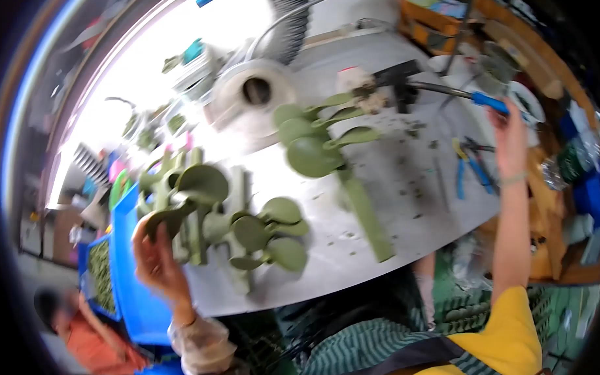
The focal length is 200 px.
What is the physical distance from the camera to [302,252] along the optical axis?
409 millimetres

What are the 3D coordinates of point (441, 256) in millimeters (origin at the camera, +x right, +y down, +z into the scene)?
(766, 373, 847)

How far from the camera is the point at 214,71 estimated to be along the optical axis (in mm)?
668

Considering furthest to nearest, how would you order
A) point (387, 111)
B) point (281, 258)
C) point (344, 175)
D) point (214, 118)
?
1. point (214, 118)
2. point (387, 111)
3. point (281, 258)
4. point (344, 175)

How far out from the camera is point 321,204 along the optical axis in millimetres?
443

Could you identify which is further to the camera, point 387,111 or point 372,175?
point 387,111

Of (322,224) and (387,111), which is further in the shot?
(387,111)

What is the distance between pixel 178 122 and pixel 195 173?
0.598 meters

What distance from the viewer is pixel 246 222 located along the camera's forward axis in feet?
1.237

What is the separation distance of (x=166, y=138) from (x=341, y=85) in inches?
27.47

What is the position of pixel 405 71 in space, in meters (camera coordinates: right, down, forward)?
(0.259, -0.300, 0.395)

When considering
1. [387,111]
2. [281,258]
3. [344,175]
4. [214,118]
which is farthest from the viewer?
[214,118]

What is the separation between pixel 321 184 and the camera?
46.4cm

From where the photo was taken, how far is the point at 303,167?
338mm

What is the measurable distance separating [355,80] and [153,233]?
1.960 ft

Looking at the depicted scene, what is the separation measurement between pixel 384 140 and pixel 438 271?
0.928 metres

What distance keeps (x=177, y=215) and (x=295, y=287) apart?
0.277 metres

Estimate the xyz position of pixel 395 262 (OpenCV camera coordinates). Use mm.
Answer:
(193, 152, 355)

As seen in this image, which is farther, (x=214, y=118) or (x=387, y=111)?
(x=214, y=118)

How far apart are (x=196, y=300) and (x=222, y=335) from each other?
0.751 ft

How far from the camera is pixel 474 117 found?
39.6cm

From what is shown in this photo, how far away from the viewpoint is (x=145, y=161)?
746 mm

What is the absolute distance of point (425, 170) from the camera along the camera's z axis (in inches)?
15.65
